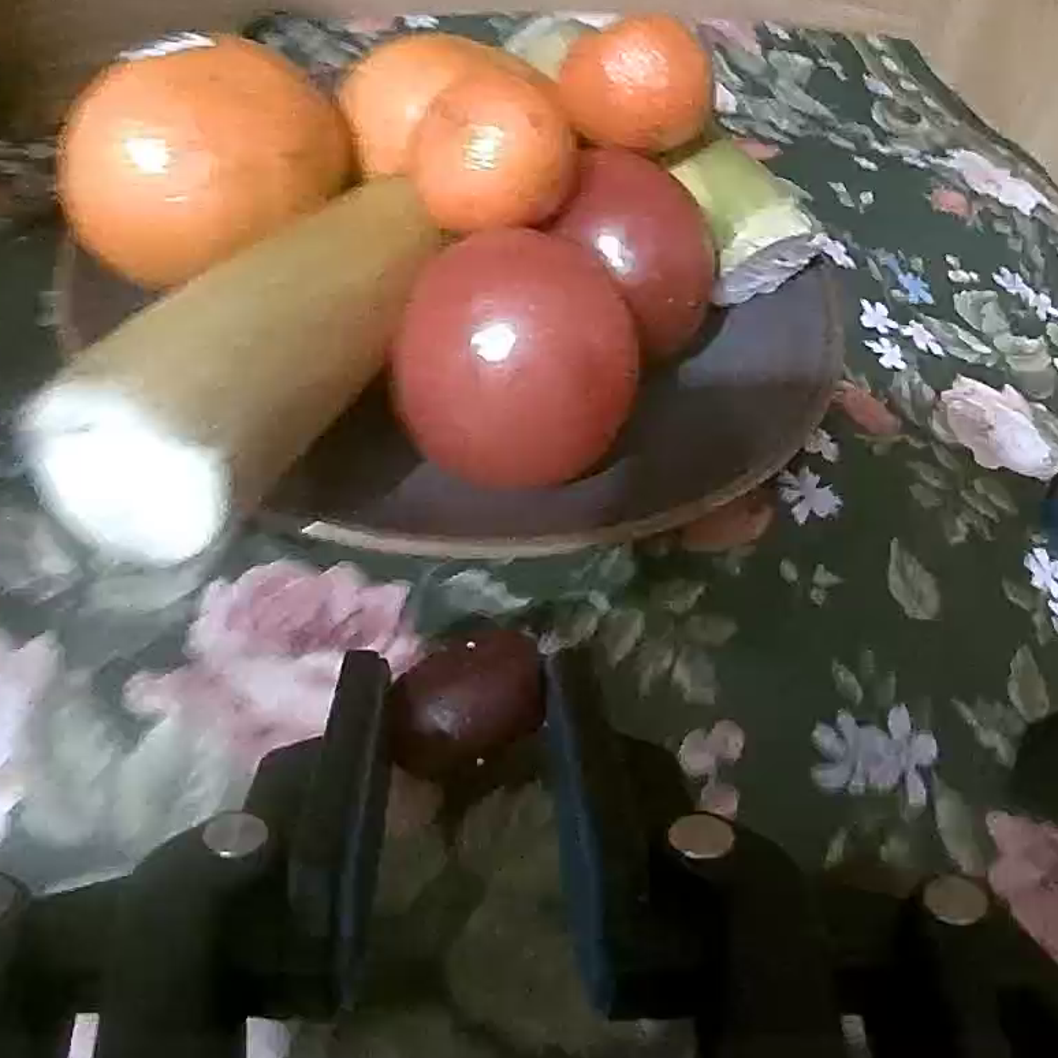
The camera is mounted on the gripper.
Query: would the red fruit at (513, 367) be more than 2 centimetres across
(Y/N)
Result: Y
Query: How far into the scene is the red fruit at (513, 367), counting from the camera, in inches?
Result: 5.5 inches
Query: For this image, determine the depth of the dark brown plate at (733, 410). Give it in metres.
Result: 0.181 metres
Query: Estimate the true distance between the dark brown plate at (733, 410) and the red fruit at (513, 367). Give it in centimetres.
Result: 6.5 centimetres
